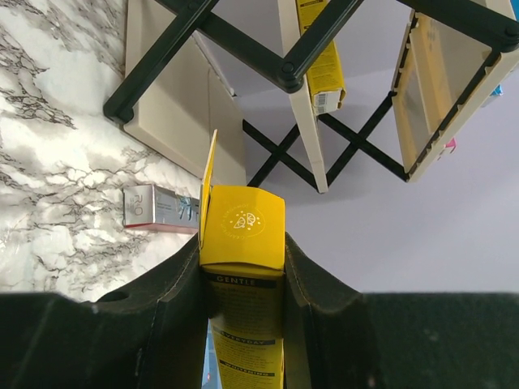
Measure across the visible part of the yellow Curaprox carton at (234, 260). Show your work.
Actual span ~ 2.9 cm
Opposite edges: (200, 260), (284, 260)
Span in pixels = 284 - 200 = 84 px
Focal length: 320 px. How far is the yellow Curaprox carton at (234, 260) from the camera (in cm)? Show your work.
Distance from the camera = focal length * actual span / span in pixels = 320 * 2.9 / 84 = 11.0 cm
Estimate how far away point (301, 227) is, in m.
0.839
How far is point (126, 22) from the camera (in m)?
0.427
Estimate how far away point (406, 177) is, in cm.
72.5
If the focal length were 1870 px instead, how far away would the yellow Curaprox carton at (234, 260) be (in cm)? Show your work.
Distance from the camera = focal length * actual span / span in pixels = 1870 * 2.9 / 84 = 64.6 cm
